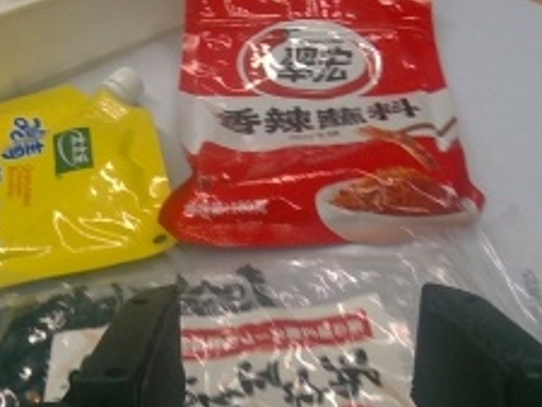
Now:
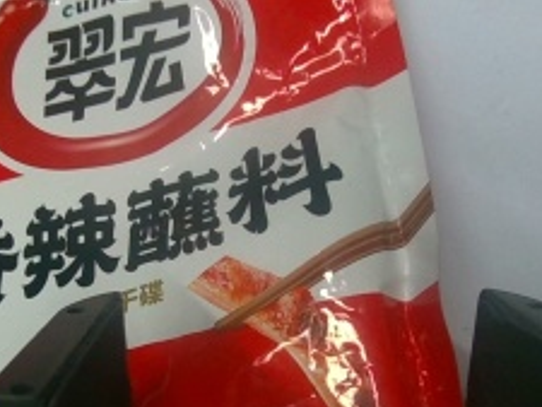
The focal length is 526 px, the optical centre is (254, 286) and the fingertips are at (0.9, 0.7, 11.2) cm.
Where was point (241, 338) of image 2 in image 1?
[382, 142]
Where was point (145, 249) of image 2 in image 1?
[327, 124]
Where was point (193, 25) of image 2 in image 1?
[353, 58]
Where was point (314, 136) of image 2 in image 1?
[407, 99]
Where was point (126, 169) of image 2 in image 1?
[316, 102]
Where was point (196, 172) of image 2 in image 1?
[350, 107]
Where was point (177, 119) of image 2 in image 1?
[342, 89]
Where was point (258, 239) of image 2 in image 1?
[383, 122]
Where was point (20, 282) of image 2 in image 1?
[263, 129]
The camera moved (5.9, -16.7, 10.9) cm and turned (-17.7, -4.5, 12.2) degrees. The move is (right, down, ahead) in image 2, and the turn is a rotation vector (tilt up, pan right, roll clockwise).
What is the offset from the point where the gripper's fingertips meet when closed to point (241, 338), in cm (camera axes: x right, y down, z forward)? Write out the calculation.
In image 1: (382, 142)
Lens distortion: small
Corrected for the turn = (382, 142) rotated by (17.7, 4.5, -12.2) degrees = (392, -96)
Disparity in y = -96 − 338 = -434 px
Pixels from centre = -96 − 286 = -382 px
Depth = (focal length × move down − pixels from centre × move ahead) ÷ disparity = (526 × (-16.7) − (-382) × 10.9) ÷ (-434) = (-8784.2 − (-4163.8)) ÷ (-434) = -4620.4 ÷ (-434) = 10.6 cm
Right of the camera = (x − centre x) × depth ÷ focal length = (241 − 254) × 10.6 ÷ 526 = -0.3 cm
Down from the camera = (y − centre y) × depth ÷ focal length = (338 − 286) × 10.6 ÷ 526 = 1.0 cm
Offset = (right, down, depth) − fingertips = (-0.3, 1.0, 10.6) − (0.9, 0.7, 11.2) = (-1.2, 0.3, -0.6) cm
Is that point where the fingertips would close? yes
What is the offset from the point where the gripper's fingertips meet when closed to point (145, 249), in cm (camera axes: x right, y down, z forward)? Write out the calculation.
In image 1: (327, 124)
Lens distortion: small
Corrected for the turn = (327, 124) rotated by (17.7, 4.5, -12.2) degrees = (324, -102)
Disparity in y = -102 − 249 = -351 px
Pixels from centre = -102 − 286 = -388 px
Depth = (focal length × move down − pixels from centre × move ahead) ÷ disparity = (526 × (-16.7) − (-388) × 10.9) ÷ (-351) = (-8784.2 − (-4229.2)) ÷ (-351) = -4555 ÷ (-351) = 13.0 cm
Right of the camera = (x − centre x) × depth ÷ focal length = (145 − 254) × 13.0 ÷ 526 = -2.7 cm
Down from the camera = (y − centre y) × depth ÷ focal length = (249 − 286) × 13.0 ÷ 526 = -0.9 cm
Offset = (right, down, depth) − fingertips = (-2.7, -0.9, 13.0) − (0.9, 0.7, 11.2) = (-3.6, -1.6, 1.8) cm
Is that point where the fingertips would close? no
